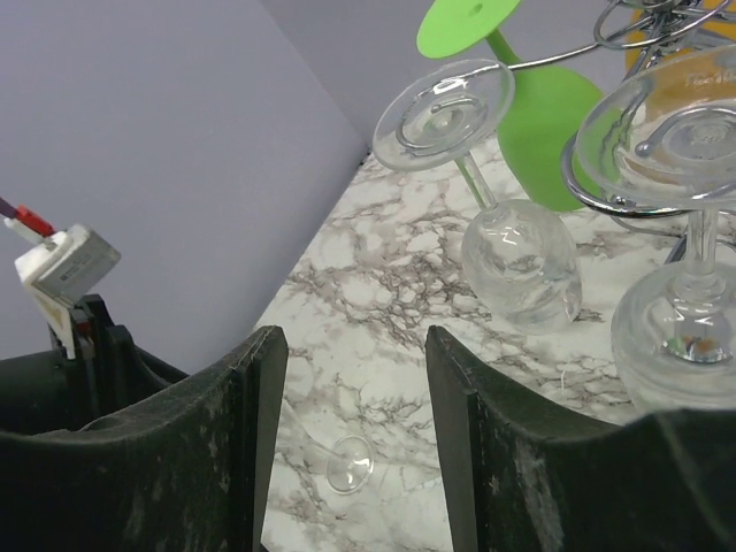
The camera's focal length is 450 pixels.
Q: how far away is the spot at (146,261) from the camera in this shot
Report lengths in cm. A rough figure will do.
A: It's about 71 centimetres away.
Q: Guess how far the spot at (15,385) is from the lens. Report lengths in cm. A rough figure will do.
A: The camera is 26 centimetres from the spot at (15,385).
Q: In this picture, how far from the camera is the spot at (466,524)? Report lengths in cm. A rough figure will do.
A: Estimated at 9 centimetres.
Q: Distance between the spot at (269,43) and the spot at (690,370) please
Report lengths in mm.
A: It comes to 855 millimetres.
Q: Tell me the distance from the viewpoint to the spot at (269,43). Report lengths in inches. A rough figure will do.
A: Depth: 32 inches.
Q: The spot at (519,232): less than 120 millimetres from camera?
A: nope
